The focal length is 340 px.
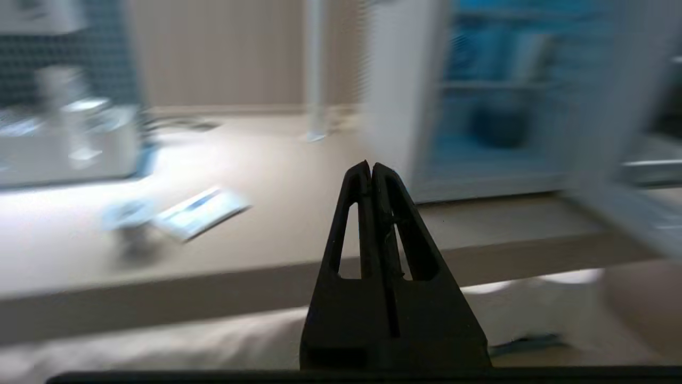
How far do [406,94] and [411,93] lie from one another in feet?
0.06

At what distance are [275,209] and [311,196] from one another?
0.08 meters

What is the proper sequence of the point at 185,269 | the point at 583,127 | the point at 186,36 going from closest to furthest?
the point at 185,269
the point at 583,127
the point at 186,36

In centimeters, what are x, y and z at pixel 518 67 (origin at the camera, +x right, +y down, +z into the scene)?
(34.2, -24.4, 67.2)

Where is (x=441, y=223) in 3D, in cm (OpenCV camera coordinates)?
(16.9, 5.1, 59.3)

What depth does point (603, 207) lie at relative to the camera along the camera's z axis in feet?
1.94

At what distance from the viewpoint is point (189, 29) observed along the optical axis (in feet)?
2.98

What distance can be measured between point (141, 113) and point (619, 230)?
96.2 cm

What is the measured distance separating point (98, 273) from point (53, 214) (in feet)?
0.65

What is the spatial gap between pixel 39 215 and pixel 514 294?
3.189 feet

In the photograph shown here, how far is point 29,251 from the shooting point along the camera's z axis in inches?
18.88

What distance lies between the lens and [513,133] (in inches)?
28.98

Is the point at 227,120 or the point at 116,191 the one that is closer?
the point at 116,191

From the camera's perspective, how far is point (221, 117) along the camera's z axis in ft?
3.30

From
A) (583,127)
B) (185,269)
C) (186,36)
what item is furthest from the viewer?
(186,36)

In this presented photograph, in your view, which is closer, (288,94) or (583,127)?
(583,127)

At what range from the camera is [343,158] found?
31.63 inches

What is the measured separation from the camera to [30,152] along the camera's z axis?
0.60m

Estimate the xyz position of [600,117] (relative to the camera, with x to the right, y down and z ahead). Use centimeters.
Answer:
(44.1, -12.9, 58.9)

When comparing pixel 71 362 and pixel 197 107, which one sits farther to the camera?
pixel 197 107

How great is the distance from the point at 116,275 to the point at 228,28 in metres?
0.73

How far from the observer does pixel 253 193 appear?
645 millimetres

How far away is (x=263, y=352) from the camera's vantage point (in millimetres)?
723
